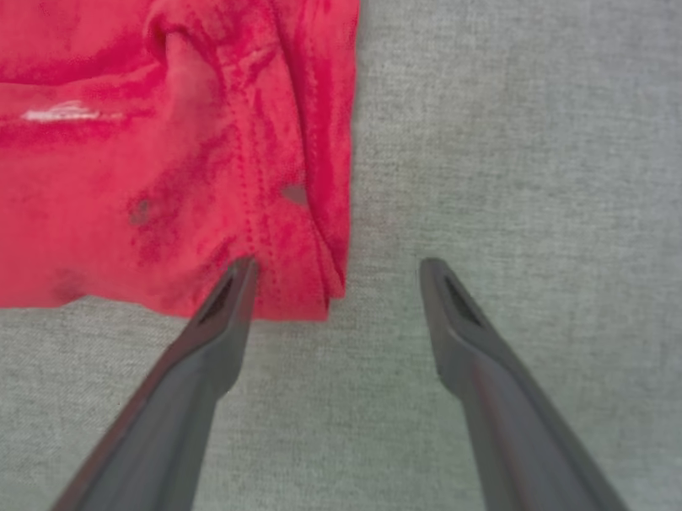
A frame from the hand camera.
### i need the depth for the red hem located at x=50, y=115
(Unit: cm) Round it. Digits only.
12

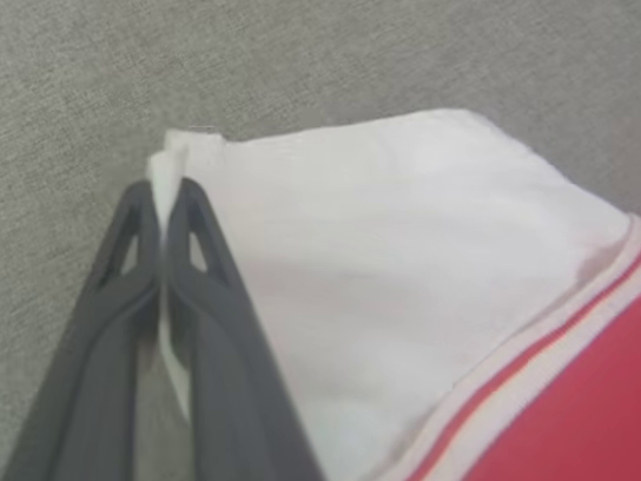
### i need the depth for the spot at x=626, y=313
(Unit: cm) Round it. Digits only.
20

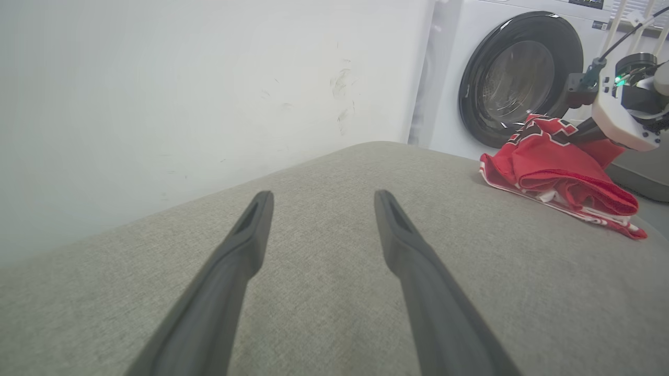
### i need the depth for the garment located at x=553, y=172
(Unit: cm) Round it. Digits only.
31

